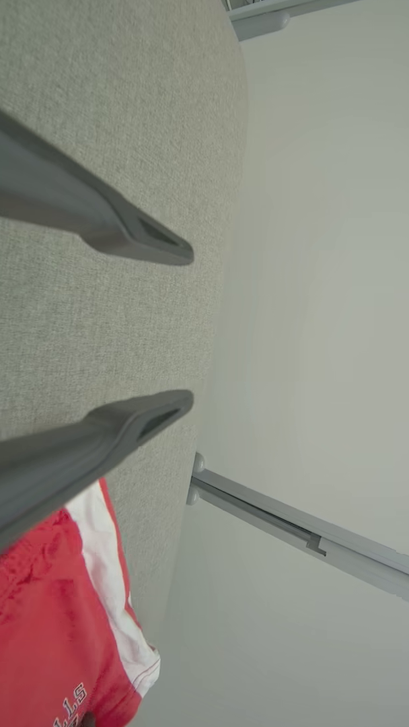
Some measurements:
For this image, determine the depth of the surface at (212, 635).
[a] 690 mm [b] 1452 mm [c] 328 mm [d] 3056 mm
[a] 690 mm

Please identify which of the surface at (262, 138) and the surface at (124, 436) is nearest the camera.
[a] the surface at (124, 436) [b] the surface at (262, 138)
[a] the surface at (124, 436)

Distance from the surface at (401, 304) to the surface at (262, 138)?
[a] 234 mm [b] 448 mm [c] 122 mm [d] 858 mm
[b] 448 mm

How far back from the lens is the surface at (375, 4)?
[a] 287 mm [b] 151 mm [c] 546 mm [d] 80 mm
[c] 546 mm

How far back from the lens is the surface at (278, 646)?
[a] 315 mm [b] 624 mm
[b] 624 mm

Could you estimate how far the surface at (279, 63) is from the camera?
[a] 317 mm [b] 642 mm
[b] 642 mm

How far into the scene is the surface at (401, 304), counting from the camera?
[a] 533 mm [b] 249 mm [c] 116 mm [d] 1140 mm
[a] 533 mm

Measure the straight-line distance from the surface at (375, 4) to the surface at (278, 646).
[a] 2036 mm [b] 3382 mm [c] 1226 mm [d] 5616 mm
[c] 1226 mm

